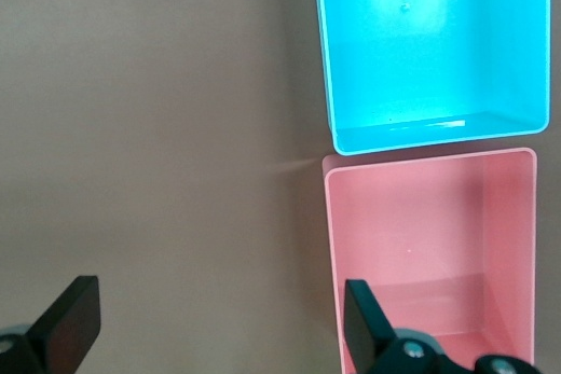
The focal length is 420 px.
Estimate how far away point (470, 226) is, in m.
0.585
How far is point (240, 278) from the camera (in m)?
0.612
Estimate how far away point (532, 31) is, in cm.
46.0
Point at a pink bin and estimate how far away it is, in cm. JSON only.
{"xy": [436, 231], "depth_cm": 58.9}
